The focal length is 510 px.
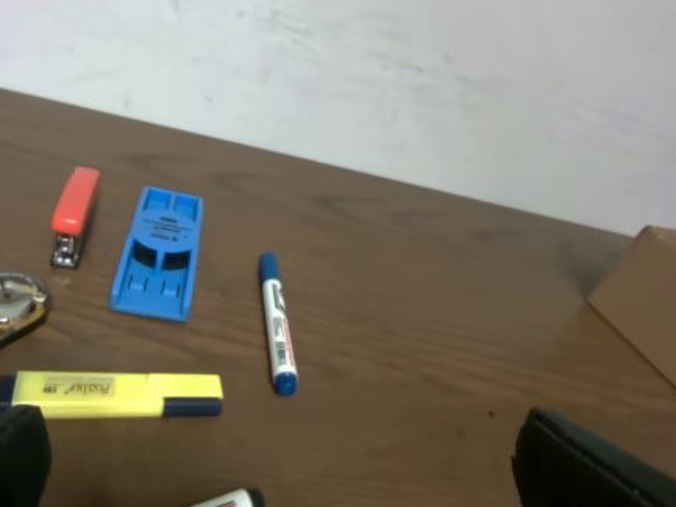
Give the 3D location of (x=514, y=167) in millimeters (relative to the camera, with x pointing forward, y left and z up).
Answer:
(697, -228, 113)

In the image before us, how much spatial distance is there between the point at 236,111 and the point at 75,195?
0.28m

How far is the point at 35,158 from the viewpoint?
0.43 m

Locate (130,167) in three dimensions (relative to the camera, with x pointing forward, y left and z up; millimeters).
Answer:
(474, 203, 84)

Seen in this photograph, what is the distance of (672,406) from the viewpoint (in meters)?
0.47

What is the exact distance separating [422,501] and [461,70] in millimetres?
476

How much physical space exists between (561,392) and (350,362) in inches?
7.25

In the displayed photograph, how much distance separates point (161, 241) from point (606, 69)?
56.1 cm

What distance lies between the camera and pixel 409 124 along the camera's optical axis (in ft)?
2.07

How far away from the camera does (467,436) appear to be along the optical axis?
0.35m

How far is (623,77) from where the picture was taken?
25.31 inches

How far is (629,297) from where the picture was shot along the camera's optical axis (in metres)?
0.54

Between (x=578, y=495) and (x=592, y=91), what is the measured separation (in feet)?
2.19

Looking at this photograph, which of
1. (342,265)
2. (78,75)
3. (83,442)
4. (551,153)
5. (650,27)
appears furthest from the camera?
(551,153)

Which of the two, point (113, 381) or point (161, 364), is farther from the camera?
point (161, 364)

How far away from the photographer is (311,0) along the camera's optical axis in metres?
0.53

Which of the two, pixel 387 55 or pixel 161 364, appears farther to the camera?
pixel 387 55

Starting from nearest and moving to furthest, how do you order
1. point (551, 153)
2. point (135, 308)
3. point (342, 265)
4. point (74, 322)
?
1. point (74, 322)
2. point (135, 308)
3. point (342, 265)
4. point (551, 153)

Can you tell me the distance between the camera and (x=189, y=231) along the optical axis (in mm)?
375

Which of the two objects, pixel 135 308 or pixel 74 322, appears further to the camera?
pixel 135 308

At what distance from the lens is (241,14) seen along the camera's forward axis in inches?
20.48

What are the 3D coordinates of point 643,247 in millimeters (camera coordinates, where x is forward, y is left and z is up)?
(526, -293, 6)

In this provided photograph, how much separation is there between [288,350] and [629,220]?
65.5 cm
